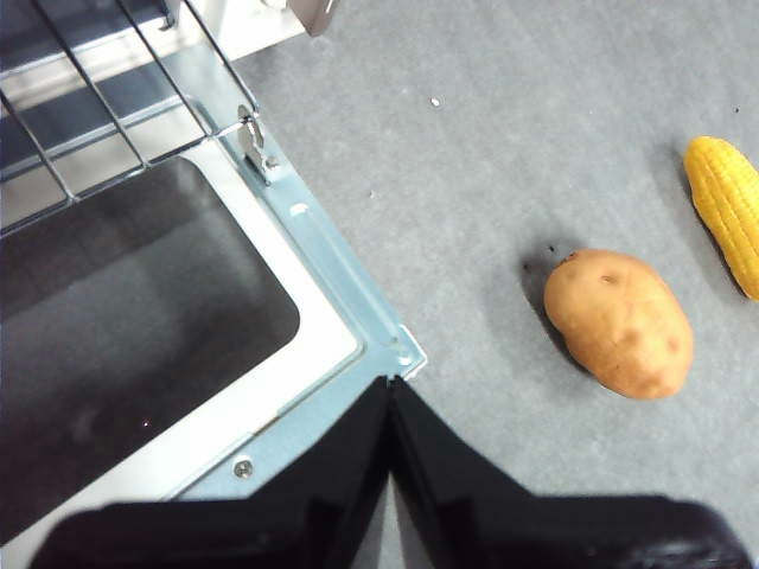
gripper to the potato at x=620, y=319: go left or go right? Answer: That's right.
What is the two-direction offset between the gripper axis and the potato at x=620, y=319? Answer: Go 12.1 cm to the right and 4.5 cm down.
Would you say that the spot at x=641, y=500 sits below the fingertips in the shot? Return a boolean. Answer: True.
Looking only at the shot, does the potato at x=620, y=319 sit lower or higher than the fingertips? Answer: The potato at x=620, y=319 is higher in the shot.
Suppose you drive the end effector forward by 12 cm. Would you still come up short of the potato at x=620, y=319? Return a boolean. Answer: True
